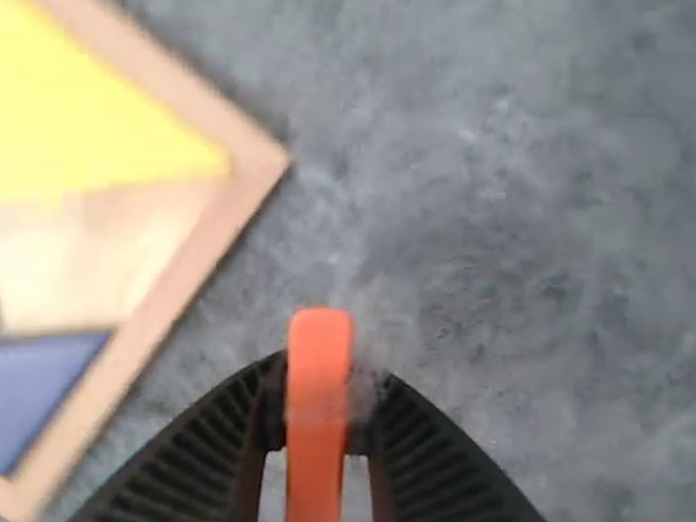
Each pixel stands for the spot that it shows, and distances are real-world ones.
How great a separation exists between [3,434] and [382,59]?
5.45 inches

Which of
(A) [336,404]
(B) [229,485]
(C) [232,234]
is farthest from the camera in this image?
(C) [232,234]

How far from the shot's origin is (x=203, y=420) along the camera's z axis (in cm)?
10.4

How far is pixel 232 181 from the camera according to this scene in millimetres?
162

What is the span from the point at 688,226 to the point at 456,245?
0.066 metres

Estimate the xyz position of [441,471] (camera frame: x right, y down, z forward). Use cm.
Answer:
(1.4, 3.3, 9.5)

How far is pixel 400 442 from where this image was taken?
103mm

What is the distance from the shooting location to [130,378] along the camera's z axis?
16.8 cm

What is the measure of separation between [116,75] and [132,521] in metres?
0.109

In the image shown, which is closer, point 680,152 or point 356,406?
point 356,406

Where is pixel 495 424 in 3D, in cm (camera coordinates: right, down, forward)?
(4.3, 4.7, 17.7)

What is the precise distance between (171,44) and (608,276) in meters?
0.132

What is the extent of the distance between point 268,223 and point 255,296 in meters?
0.020

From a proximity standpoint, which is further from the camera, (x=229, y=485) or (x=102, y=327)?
(x=102, y=327)

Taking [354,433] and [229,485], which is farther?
[354,433]

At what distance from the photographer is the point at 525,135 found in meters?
0.167

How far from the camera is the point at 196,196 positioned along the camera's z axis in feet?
0.535

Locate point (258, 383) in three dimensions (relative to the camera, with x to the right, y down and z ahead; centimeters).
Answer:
(-1.7, 2.3, 11.6)

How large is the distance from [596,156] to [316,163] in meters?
0.076

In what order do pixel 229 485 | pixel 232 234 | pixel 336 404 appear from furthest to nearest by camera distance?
1. pixel 232 234
2. pixel 336 404
3. pixel 229 485

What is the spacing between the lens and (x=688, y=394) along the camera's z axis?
0.178 metres

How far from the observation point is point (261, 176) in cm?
16.1

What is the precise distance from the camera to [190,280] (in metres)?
0.165
